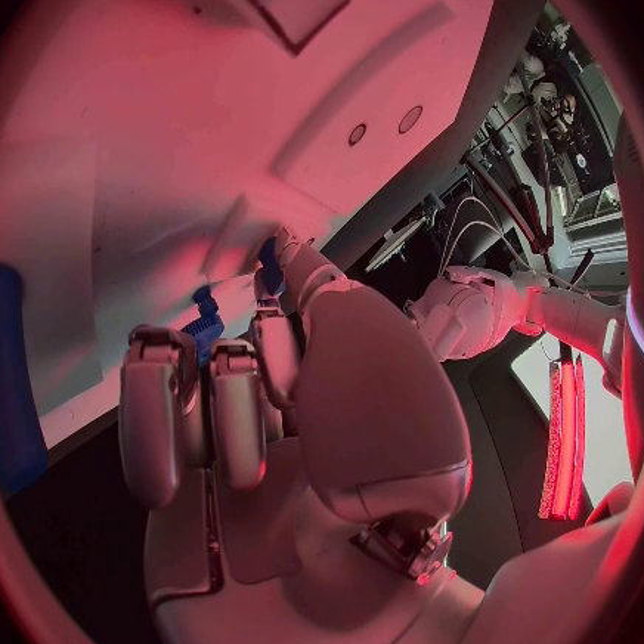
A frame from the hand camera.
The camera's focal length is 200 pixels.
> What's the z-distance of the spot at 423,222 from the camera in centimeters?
132.3 cm
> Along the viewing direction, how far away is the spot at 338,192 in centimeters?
13.2 cm
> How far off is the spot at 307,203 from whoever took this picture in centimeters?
12.8 cm
